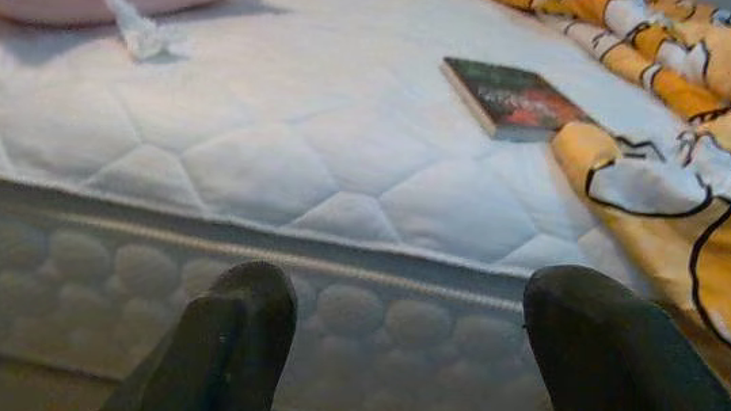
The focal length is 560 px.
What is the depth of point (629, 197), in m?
0.495
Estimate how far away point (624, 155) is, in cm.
52.4
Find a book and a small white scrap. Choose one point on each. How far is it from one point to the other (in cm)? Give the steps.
Book: at (516, 105), depth ≈ 61.8 cm
Small white scrap: at (148, 38), depth ≈ 61.8 cm
Difference in the image plane ≈ 41.6 cm
Depth difference = 61.8 - 61.8 = 0.0 cm
Straight-line distance = √(difference in the image plane² + depth difference²) = √(41.6² + 0.0²) = 41.6 cm
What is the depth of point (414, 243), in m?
0.509
